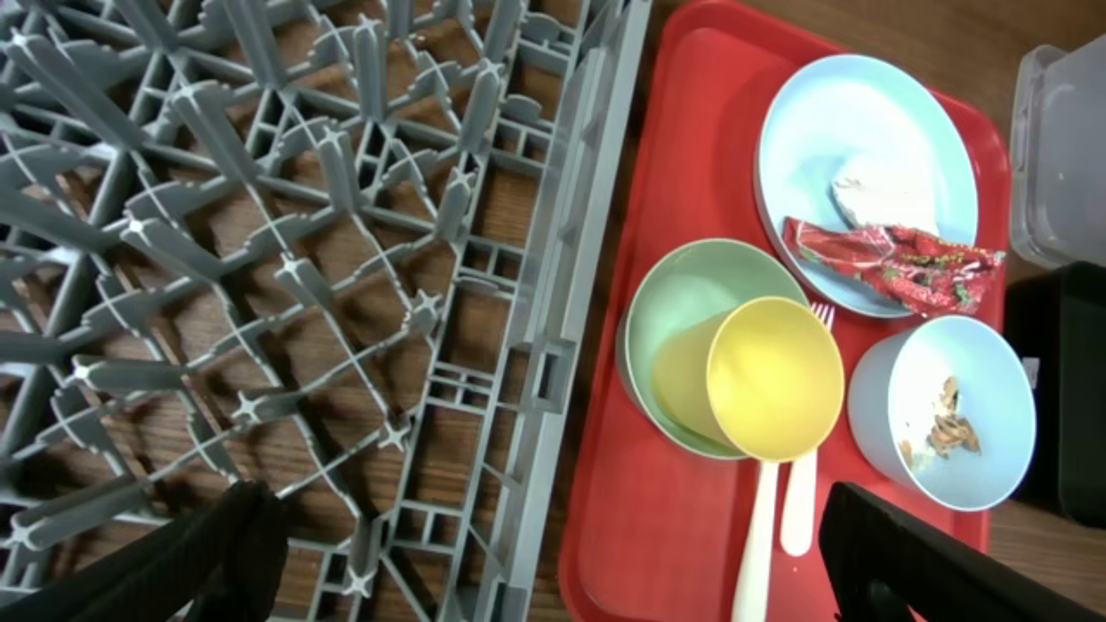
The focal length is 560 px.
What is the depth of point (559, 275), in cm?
25.2
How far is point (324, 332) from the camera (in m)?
0.29
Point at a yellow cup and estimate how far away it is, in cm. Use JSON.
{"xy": [747, 370], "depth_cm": 32.1}
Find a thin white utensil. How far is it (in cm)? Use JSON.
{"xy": [797, 524], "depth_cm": 34.6}
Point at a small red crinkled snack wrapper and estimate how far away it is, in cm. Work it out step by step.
Location: (930, 273)
Opposite edges: (783, 237), (987, 289)
Span in pixels = sqrt((987 - 783)**2 + (289 - 237)**2) = 211 px
Real span ~ 13.3 cm
Depth = focal length * real span / span in pixels = 560 * 13.3 / 211 = 35.3 cm
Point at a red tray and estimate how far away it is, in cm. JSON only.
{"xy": [662, 500], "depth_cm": 33.3}
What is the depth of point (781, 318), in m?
0.28
